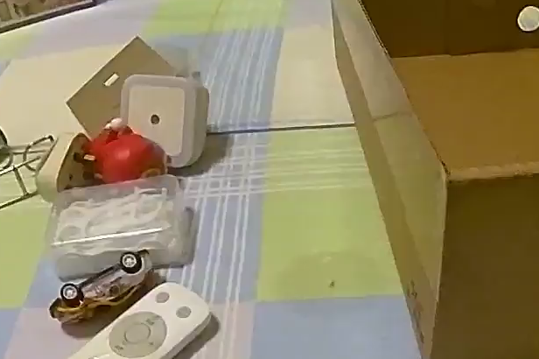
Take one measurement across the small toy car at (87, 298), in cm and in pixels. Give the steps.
Physical size ≈ 6.2 cm
Edge pixels: (53, 316), (150, 266)
Apparent size = √((150 - 53)² + (316 - 266)²) = 109 px
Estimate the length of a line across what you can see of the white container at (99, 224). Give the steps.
Physical size ≈ 8.9 cm
Edge pixels: (51, 236), (190, 217)
Apparent size = √((190 - 51)² + (236 - 217)²) = 140 px
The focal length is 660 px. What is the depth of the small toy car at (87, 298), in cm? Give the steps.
Depth = focal length · physical size / apparent size = 660 · 6.2 / 109 = 37.5 cm
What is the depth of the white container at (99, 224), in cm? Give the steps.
Depth = focal length · physical size / apparent size = 660 · 8.9 / 140 = 42.0 cm
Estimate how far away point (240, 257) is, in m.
0.394
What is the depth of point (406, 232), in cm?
32.1
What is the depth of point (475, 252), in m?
0.248
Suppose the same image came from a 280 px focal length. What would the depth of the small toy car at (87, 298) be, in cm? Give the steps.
Depth = focal length · physical size / apparent size = 280 · 6.2 / 109 = 15.9 cm
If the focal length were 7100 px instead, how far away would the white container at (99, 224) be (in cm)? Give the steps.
Depth = focal length · physical size / apparent size = 7100 · 8.9 / 140 = 451.4 cm
